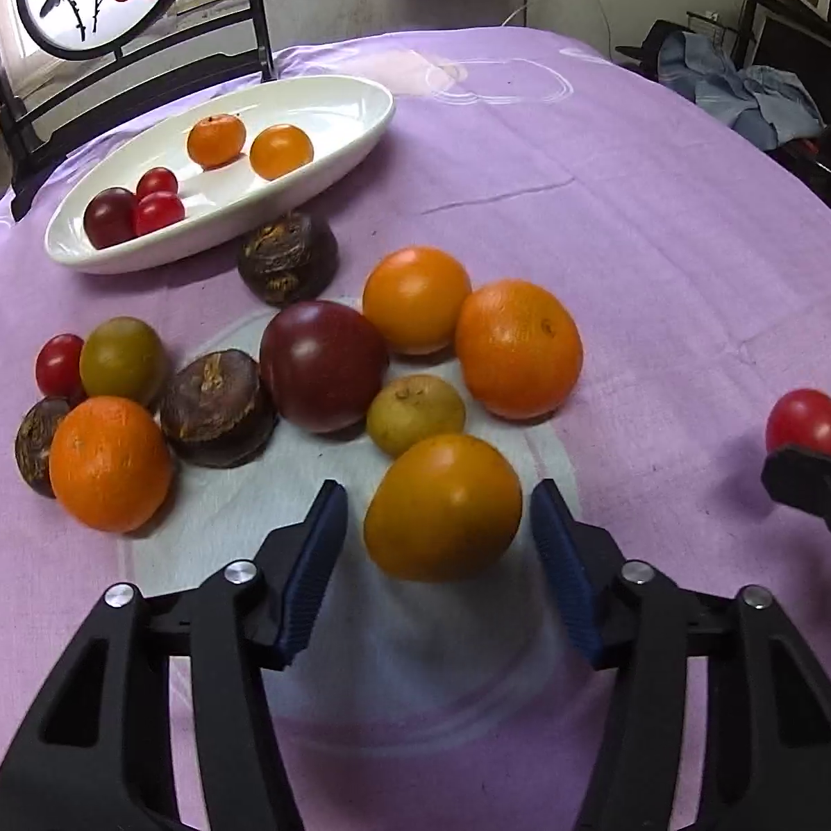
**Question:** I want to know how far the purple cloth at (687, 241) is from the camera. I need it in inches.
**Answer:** 7.7

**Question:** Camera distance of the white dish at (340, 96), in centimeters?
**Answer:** 27.5

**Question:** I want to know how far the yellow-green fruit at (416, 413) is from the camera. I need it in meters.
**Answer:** 0.116

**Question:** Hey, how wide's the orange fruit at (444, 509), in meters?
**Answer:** 0.034

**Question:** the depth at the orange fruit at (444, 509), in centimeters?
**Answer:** 9.0

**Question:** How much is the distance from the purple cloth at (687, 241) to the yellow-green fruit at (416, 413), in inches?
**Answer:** 7.3

